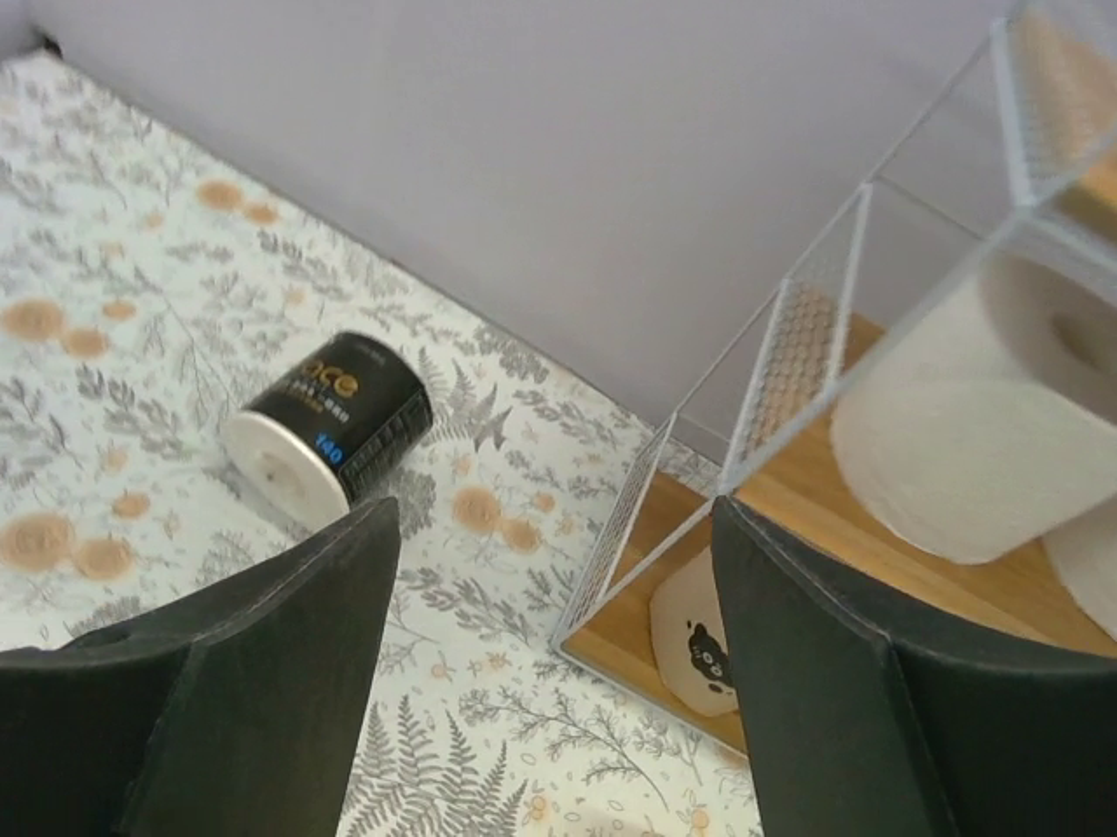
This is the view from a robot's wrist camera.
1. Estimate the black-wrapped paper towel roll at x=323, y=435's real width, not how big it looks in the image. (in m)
0.092 m
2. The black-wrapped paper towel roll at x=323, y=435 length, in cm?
13.0 cm
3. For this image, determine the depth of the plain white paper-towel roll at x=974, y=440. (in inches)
11.1 in
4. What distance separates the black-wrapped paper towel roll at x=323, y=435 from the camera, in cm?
42.5 cm
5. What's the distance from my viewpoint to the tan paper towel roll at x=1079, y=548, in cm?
33.9 cm
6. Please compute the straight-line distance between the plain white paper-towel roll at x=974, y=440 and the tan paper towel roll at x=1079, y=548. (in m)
0.119 m
